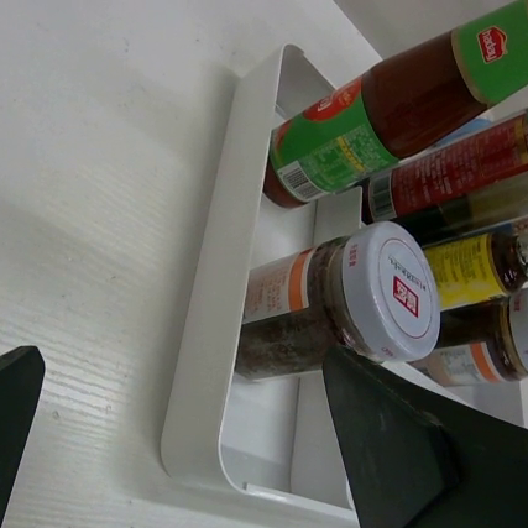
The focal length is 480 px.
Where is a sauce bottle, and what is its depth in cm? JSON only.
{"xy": [421, 93], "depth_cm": 23.3}
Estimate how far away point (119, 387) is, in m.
0.219
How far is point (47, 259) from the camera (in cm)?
21.0
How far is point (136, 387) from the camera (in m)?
0.224
